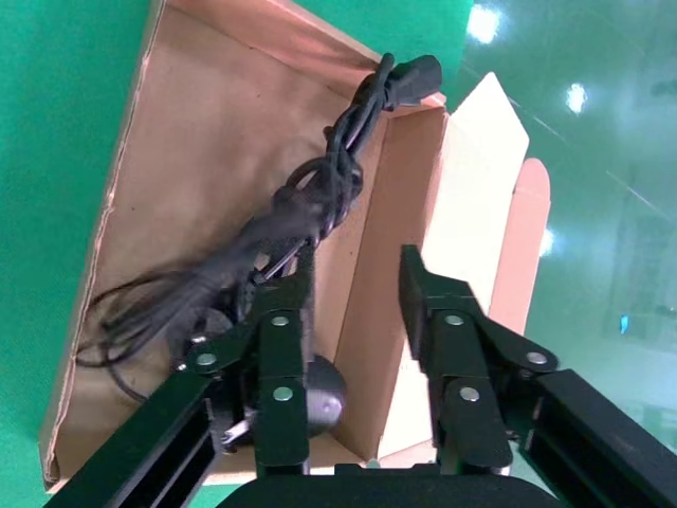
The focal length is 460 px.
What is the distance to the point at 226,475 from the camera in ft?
0.737

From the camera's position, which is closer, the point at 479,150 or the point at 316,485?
the point at 316,485

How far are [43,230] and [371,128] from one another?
0.167 meters

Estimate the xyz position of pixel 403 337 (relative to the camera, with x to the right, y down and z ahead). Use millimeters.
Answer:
(41, 53, 293)

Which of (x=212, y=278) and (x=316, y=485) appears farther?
(x=212, y=278)

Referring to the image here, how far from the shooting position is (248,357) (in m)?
0.111

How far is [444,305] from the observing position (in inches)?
4.75

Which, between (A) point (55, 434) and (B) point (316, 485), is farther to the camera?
(A) point (55, 434)

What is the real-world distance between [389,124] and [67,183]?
0.210m

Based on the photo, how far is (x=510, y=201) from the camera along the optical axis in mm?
424

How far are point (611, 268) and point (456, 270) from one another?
37.1 centimetres

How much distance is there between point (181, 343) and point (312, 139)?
0.473ft

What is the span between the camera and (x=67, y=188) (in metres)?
0.212

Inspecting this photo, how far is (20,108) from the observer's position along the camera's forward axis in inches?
7.86

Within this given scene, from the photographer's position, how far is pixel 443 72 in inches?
14.08

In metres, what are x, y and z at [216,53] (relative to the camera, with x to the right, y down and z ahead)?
(-0.066, -0.108, 0.248)

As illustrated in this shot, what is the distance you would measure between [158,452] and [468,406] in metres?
0.057

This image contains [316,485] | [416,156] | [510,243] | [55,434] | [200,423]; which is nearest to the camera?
[316,485]

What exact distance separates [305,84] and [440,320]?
212mm

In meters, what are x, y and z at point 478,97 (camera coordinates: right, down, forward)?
(0.101, -0.113, 0.335)

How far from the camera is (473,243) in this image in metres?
0.374

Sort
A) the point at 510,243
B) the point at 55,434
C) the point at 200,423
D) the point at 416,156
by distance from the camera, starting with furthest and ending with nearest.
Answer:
the point at 510,243 > the point at 416,156 > the point at 55,434 > the point at 200,423

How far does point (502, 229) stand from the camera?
418 millimetres
